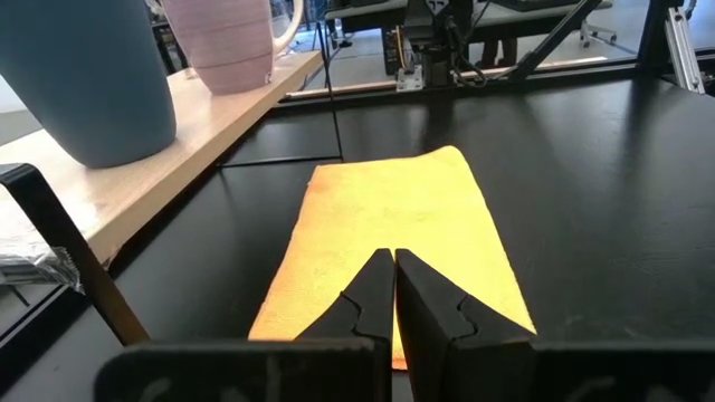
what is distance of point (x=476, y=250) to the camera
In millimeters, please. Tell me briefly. Along the camera's viewing axis, point (x=476, y=250) is 302 mm out.
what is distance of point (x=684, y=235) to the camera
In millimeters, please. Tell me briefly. Along the camera's viewing axis, point (x=684, y=235) is 286 mm out.
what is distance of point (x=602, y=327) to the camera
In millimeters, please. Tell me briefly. Along the camera's viewing axis, point (x=602, y=327) is 229 mm out.
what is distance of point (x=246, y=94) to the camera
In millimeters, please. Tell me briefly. Along the camera's viewing axis, point (x=246, y=94) is 300 mm out.
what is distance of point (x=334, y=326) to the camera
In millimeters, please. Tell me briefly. Along the camera's viewing axis, point (x=334, y=326) is 61 mm out.
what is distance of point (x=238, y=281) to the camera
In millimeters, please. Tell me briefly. Along the camera's viewing axis, point (x=238, y=281) is 319 mm out.
